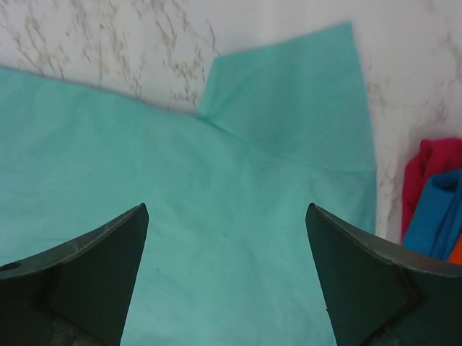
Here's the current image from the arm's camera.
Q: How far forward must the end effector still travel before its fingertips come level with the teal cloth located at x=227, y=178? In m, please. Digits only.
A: 0.105
